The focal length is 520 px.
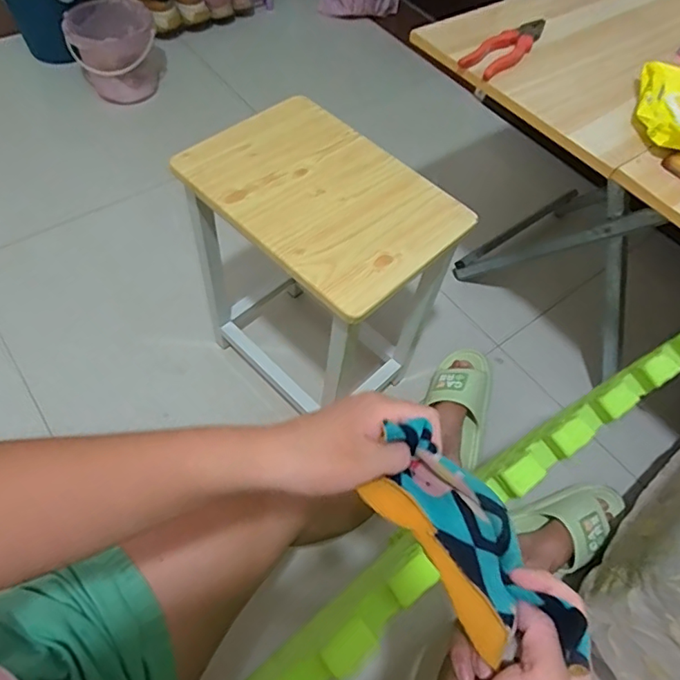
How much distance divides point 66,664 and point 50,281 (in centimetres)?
94.2

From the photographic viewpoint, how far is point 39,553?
29.2 centimetres

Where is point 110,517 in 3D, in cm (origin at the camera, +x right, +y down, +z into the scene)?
(-13.2, 10.2, 29.9)

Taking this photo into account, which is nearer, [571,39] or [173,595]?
[173,595]

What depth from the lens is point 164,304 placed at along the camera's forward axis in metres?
1.165

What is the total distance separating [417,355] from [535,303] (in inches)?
14.36

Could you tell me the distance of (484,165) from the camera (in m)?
1.417

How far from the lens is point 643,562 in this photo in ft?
2.026

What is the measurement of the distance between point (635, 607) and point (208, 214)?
750mm

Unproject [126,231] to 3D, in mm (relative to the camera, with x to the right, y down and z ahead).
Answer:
(-485, -245, 1177)

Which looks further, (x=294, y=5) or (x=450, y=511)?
(x=294, y=5)

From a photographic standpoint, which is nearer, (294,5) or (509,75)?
(509,75)

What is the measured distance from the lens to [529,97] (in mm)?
669

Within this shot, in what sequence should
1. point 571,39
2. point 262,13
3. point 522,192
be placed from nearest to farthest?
point 571,39, point 522,192, point 262,13

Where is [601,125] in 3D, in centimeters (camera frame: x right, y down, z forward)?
(33.1, -27.2, 65.7)

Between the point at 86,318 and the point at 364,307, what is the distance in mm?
823

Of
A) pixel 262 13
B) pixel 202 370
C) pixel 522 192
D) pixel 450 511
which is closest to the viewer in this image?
pixel 450 511

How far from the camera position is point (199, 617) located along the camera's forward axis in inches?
19.35

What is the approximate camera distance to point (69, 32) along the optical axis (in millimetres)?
1275

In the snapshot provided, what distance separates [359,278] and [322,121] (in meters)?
0.286

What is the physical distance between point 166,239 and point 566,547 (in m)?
1.000

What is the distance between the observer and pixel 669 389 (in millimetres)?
1026

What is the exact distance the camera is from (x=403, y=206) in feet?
2.152
